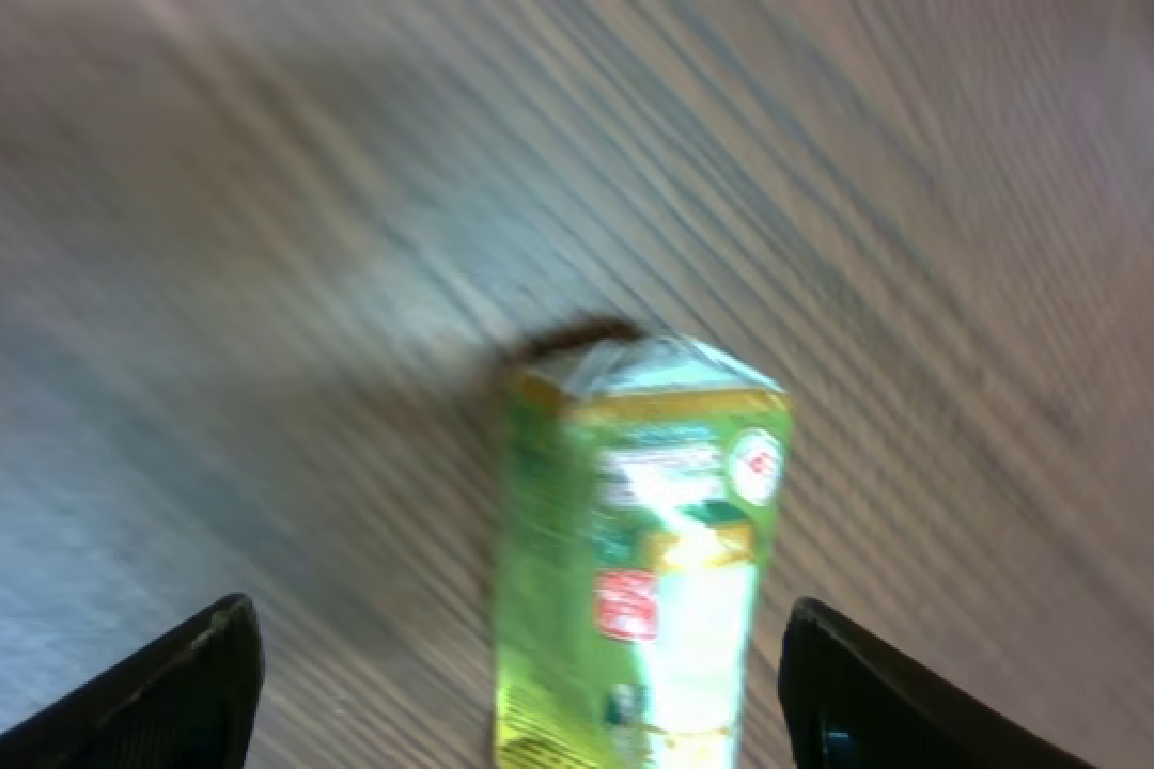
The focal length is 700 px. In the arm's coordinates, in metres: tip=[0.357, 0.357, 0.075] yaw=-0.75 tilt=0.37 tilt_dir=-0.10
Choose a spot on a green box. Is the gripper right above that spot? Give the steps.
Green box: pixel (642, 558)
Where the gripper would land: (418, 453)
Gap right in the picture ≈ 0.035 m
Gap up in the picture ≈ -0.008 m
Picture right, in the arm's axes = (cos(yaw), sin(yaw)) = (cos(-0.75), sin(-0.75)) = (0.732, -0.682)
Picture up, in the arm's axes = (-sin(yaw), cos(yaw)) = (0.682, 0.732)
Move = gap right × picture right + gap up × picture up = 0.035 × (0.732, -0.682) + (-0.008) × (0.682, 0.732) = (0.020, -0.030) m
Target = tip + move = (0.357, 0.357) + (0.020, -0.030) = (0.377, 0.327) m
Length of the move = √(0.020² + (-0.030)²) = 0.036 m
Lined up (within 0.02 m)? 0.036 ≥ 0.02, so no
